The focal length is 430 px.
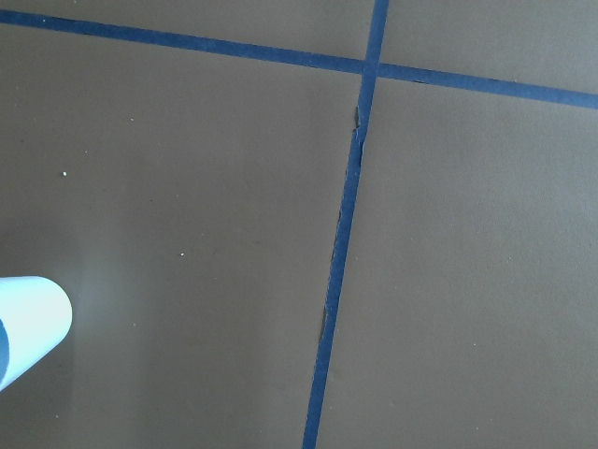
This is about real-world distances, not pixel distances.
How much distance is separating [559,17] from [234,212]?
27.3cm

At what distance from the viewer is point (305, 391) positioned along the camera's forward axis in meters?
0.33

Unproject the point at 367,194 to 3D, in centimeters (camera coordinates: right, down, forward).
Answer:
(5.0, -2.1, 31.8)

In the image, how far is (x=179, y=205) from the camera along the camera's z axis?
32.3cm

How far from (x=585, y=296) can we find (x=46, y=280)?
1.309 ft

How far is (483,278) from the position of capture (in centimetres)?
31.9

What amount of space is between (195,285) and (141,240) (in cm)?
5.3

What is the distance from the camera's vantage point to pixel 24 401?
1.099ft

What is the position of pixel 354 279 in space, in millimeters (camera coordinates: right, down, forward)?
(41, 42, 322)

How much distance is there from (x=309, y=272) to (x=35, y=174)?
219 millimetres

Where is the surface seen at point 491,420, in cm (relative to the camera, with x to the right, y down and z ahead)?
(14.3, 14.8, 32.4)

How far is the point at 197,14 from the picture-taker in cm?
31.5

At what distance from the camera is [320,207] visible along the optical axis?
0.32 meters

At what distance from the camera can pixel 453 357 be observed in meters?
0.32

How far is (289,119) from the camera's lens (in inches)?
12.49

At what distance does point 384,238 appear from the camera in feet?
1.05

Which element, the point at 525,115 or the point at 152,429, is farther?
the point at 152,429

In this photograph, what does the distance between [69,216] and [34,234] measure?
31 mm

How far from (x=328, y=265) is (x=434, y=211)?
0.09 m
